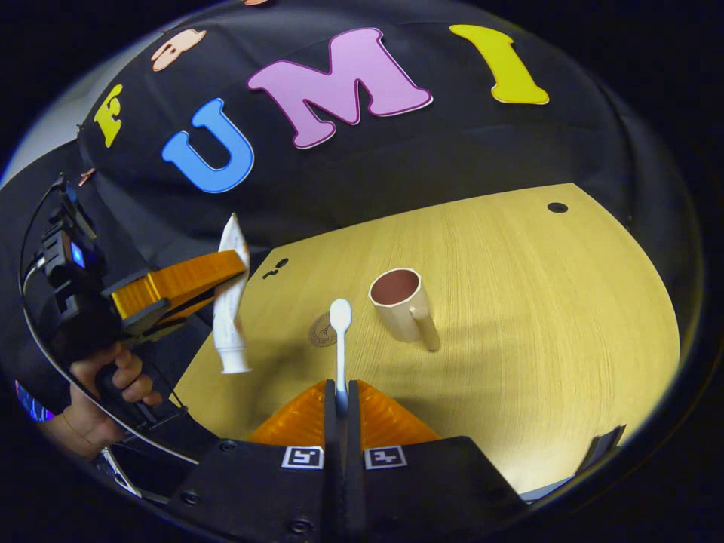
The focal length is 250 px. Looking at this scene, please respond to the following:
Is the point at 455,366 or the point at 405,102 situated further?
the point at 405,102

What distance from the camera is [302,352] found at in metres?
0.43

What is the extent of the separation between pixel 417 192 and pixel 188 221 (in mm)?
790

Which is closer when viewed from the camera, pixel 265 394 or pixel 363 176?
pixel 265 394

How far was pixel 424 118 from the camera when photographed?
0.42 meters

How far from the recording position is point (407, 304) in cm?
30.4

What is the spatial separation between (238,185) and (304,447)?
0.73m

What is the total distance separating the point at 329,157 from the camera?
1.753ft

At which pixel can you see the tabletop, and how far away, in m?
(535, 302), 0.308 m

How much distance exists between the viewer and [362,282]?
1.753ft

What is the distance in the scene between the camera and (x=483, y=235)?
0.48 metres

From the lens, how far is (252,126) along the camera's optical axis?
456mm

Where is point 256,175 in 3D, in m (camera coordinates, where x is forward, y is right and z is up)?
(0.580, -0.283, 0.306)

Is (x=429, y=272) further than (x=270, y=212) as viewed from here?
No

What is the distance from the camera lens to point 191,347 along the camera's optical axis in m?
0.83

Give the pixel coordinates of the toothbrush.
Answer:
(340, 332)

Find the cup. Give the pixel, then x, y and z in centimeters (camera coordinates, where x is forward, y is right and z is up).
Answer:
[399, 304], at (30.2, 4.8, -4.6)

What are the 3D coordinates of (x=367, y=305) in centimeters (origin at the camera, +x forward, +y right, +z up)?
(46.7, 1.2, -7.5)

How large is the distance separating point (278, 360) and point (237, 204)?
0.54 meters

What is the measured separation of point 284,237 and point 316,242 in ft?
0.37
